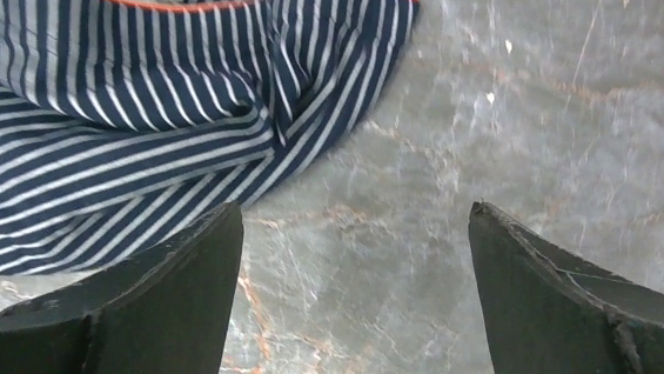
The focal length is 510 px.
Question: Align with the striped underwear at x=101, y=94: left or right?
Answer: Left

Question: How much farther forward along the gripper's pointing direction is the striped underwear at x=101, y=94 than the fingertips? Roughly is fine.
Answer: 5 cm

